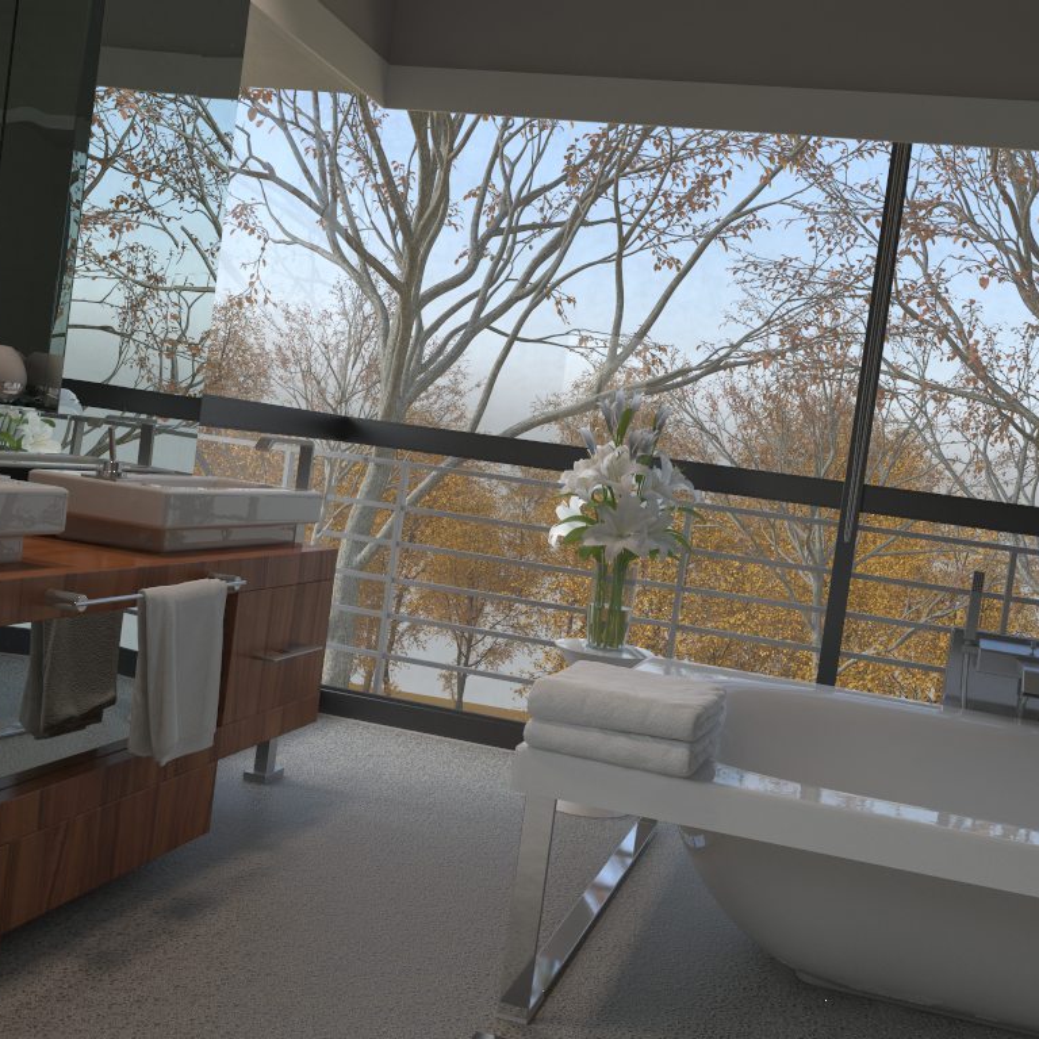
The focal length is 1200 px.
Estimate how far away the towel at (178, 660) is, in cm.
245.0
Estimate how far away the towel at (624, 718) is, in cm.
227.1
